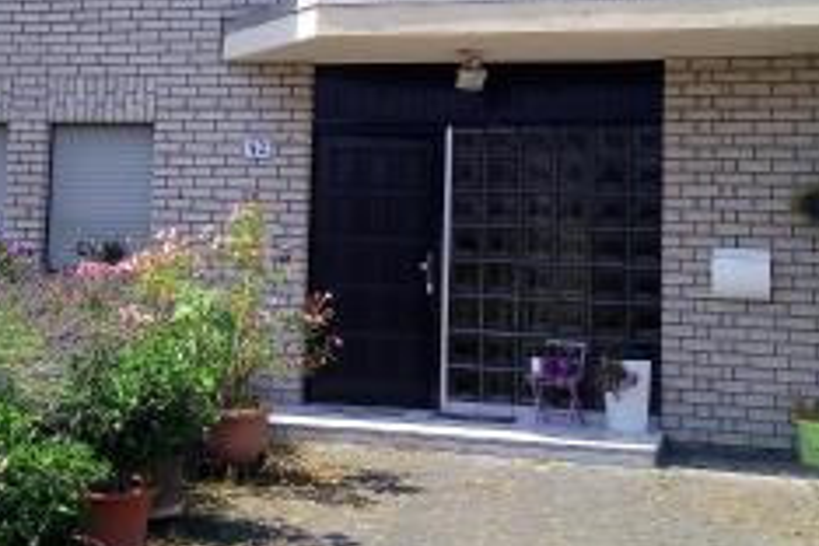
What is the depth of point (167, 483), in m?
6.775
